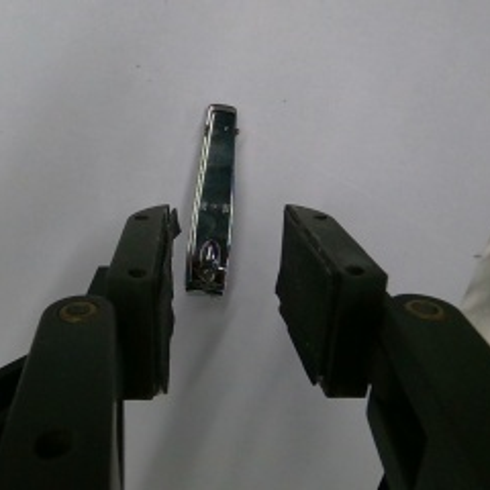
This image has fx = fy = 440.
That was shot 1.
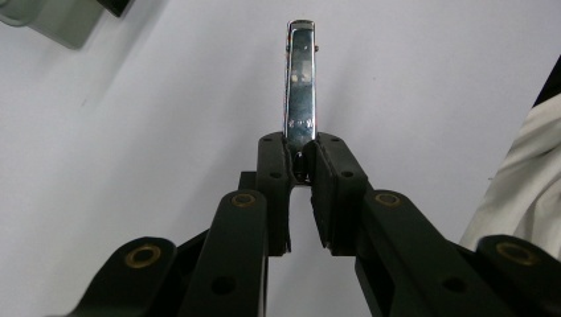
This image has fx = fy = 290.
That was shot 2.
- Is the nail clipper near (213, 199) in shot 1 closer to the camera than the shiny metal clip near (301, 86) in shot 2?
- no
